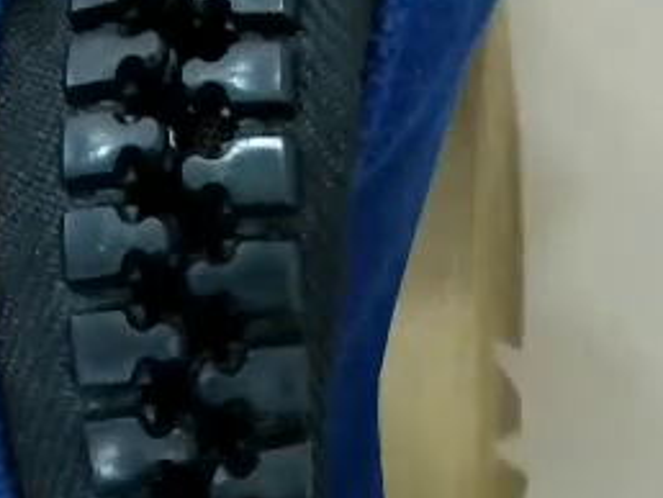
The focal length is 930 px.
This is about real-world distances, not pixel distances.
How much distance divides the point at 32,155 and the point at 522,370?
238mm

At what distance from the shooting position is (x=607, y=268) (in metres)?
0.280

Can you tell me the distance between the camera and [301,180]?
0.069 meters

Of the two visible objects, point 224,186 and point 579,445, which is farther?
point 579,445

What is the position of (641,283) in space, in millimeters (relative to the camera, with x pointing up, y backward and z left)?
(-9, -281, -97)

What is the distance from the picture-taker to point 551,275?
28.2 centimetres

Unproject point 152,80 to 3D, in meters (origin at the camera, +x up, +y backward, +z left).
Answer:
(0.013, -0.068, 0.013)

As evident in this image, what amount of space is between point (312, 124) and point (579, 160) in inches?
8.71

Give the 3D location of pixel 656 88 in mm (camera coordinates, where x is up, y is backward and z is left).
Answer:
(50, -273, -100)

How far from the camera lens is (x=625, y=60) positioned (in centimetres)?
27.2

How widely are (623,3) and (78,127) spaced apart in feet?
0.785

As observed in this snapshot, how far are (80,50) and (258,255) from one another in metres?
0.020

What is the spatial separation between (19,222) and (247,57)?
21 millimetres

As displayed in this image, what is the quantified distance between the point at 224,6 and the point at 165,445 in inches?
1.31

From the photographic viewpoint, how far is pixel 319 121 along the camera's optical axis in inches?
2.75

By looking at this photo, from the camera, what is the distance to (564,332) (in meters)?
0.284

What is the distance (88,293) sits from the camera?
0.217 feet

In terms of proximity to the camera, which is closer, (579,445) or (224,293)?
(224,293)

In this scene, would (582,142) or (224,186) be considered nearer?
(224,186)

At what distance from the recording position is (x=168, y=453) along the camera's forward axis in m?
0.068

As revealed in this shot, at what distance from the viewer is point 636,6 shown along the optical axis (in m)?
0.269
